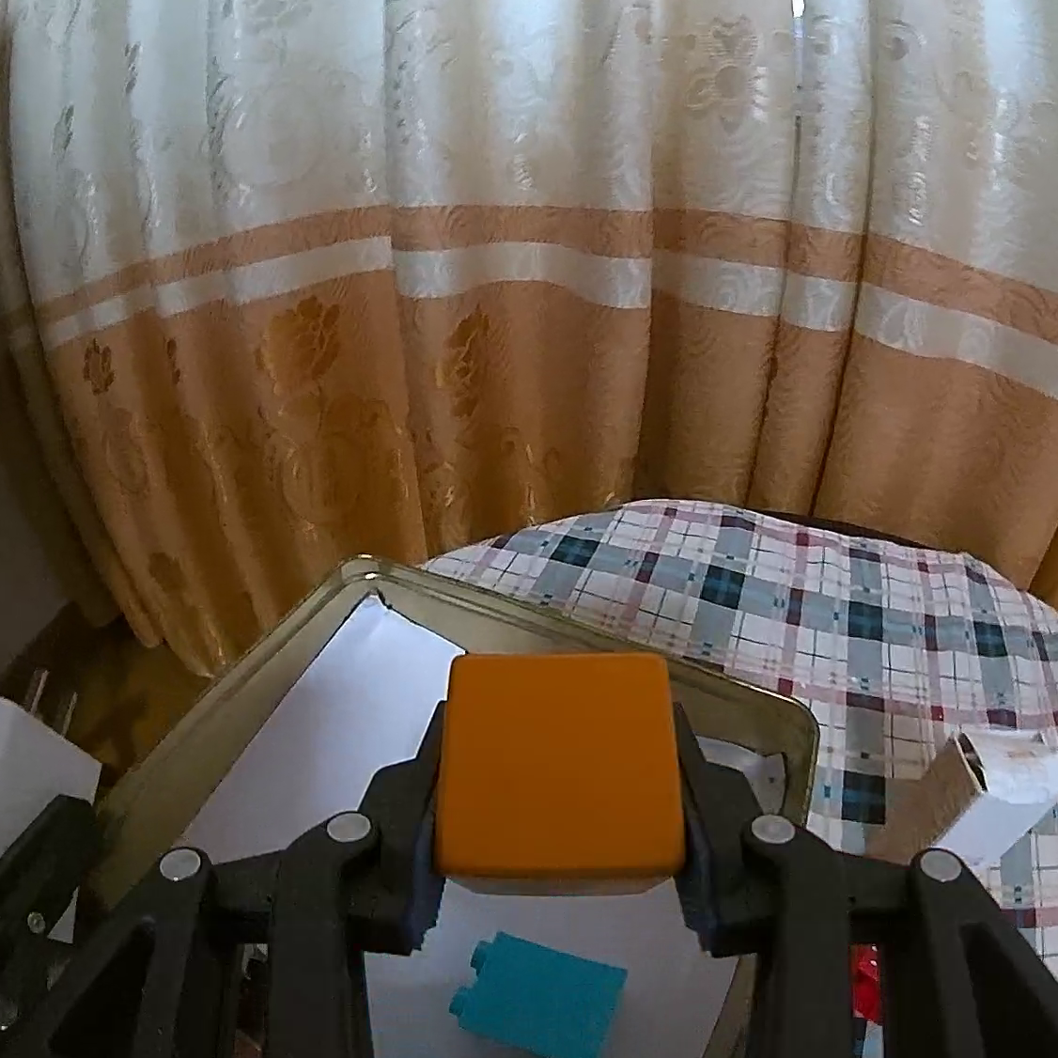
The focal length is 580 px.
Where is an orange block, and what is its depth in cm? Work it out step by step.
Pixel: (556, 758)
Opposite edges: (440, 767), (678, 766)
Apparent size = sqrt((678 - 440)^2 + (767 - 766)^2) = 238 px
Physical size: about 3.7 cm
Distance from the camera = focal length * physical size / apparent size = 580 * 3.7 / 238 = 9.0 cm
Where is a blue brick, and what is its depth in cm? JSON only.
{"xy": [540, 1000], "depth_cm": 12.0}
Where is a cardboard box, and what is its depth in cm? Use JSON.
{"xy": [984, 788], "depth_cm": 12.3}
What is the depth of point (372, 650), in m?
0.238
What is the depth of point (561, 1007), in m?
0.118
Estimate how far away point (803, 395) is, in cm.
34.2
